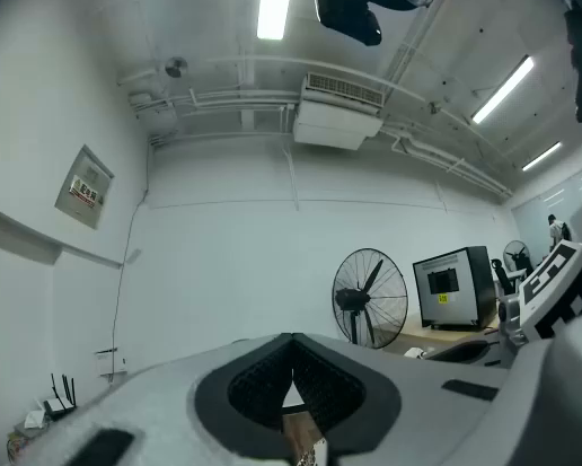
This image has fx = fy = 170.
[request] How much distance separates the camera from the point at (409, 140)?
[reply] 207.9 centimetres
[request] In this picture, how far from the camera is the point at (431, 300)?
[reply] 96.4 centimetres
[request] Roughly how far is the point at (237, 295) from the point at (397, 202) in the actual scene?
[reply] 251.4 centimetres
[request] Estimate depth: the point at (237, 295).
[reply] 151.8 centimetres
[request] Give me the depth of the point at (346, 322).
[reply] 125.3 centimetres
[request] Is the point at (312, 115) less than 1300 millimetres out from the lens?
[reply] no
